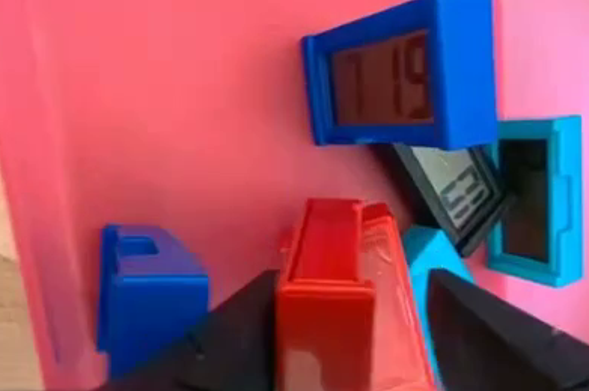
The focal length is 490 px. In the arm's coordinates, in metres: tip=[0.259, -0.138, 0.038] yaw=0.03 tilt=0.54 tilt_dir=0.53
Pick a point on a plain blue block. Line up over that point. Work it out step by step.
Plain blue block: pixel (151, 295)
Where the gripper would land: (267, 247)
Gap right in the picture ≈ -0.046 m
Gap up in the picture ≈ 0.007 m (as if seen from straight overhead; perspective puts the point's pixel below the landing spot)
Picture right, in the arm's axes = (cos(yaw), sin(yaw)) = (cos(0.03), sin(0.03)) = (1.000, 0.030)
Picture up, in the arm's axes = (-sin(yaw), cos(yaw)) = (-0.030, 1.000)
Move = gap right · picture right + gap up · picture up = -0.046 · (1.000, 0.030) + 0.007 · (-0.030, 1.000) = (-0.046, 0.006) m
New position = tip + move = (0.259, -0.138) + (-0.046, 0.006) = (0.213, -0.132) m
Distance to move = √((-0.046)² + 0.006²) = 0.046 m
Lined up before moving (within 0.02 m)? 0.046 ≥ 0.02, so no
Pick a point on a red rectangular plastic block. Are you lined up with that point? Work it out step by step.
Red rectangular plastic block: pixel (335, 331)
Where the gripper would land: (267, 247)
Gap right in the picture ≈ -0.016 m (as if seen from straight overhead; perspective puts the point's pixel right of the landing spot)
Gap up in the picture ≈ -0.001 m
Picture right, in the arm's axes = (cos(yaw), sin(yaw)) = (cos(0.03), sin(0.03)) = (1.000, 0.030)
Picture up, in the arm's axes = (-sin(yaw), cos(yaw)) = (-0.030, 1.000)
Move = gap right · picture right + gap up · picture up = -0.016 · (1.000, 0.030) + (-0.001) · (-0.030, 1.000) = (-0.016, -0.001) m
New position = tip + move = (0.259, -0.138) + (-0.016, -0.001) = (0.243, -0.139) m
Distance to move = √((-0.016)² + (-0.001)²) = 0.016 m
Lined up (within 0.02 m)? 0.016 < 0.02, so yes
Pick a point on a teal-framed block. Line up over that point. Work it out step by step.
Teal-framed block: pixel (531, 202)
Where the gripper would land: (267, 247)
Gap right in the picture ≈ 0.097 m
Gap up in the picture ≈ 0.012 m
Picture right, in the arm's axes = (cos(yaw), sin(yaw)) = (cos(0.03), sin(0.03)) = (1.000, 0.030)
Picture up, in the arm's axes = (-sin(yaw), cos(yaw)) = (-0.030, 1.000)
Move = gap right · picture right + gap up · picture up = 0.097 · (1.000, 0.030) + 0.012 · (-0.030, 1.000) = (0.097, 0.015) m
New position = tip + move = (0.259, -0.138) + (0.097, 0.015) = (0.356, -0.123) m
Distance to move = √(0.097² + 0.015²) = 0.098 m
Lined up before moving (within 0.02 m)? 0.098 ≥ 0.02, so no
